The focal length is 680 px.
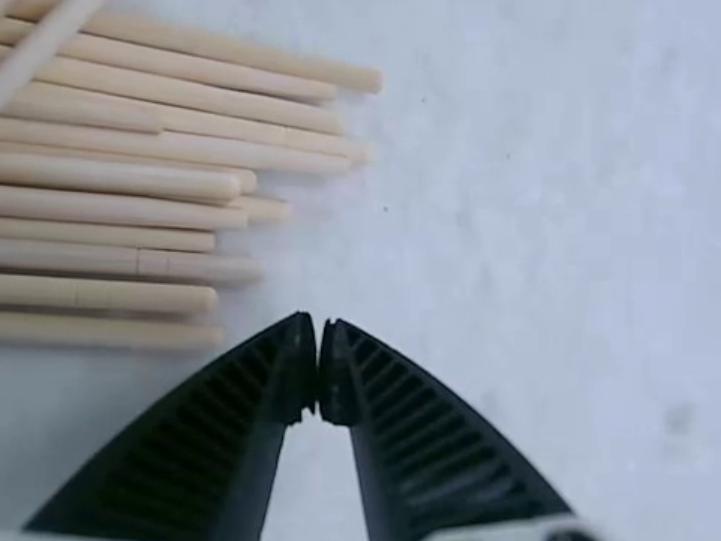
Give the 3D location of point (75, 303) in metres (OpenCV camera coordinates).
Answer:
(-0.056, 0.006, 0.132)

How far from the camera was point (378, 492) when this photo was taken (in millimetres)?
91

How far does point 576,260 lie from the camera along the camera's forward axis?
0.578 feet

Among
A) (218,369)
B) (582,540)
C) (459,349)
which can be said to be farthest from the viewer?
(459,349)

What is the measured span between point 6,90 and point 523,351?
5.00 inches

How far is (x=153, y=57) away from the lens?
14.1cm

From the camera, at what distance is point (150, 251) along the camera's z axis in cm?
13.7

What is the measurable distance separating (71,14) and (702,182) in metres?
0.164

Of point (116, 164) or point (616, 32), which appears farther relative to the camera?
point (616, 32)

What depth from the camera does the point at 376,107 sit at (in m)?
0.163

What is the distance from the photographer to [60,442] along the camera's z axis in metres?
0.136

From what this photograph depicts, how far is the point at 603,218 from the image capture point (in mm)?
180

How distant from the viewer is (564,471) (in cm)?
17.0

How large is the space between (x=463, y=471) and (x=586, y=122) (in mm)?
119

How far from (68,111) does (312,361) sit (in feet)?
0.225

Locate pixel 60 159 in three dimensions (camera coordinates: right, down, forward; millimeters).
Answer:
(-58, -22, 130)

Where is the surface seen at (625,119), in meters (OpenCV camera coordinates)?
(0.071, -0.041, 0.184)

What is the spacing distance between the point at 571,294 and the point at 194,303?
0.311 feet

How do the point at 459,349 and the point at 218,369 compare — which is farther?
the point at 459,349

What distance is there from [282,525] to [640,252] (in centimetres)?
11.4

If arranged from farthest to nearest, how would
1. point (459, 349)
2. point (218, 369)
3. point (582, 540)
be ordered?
point (459, 349) > point (218, 369) > point (582, 540)

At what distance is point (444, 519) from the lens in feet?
0.274

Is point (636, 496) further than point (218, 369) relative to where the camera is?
Yes
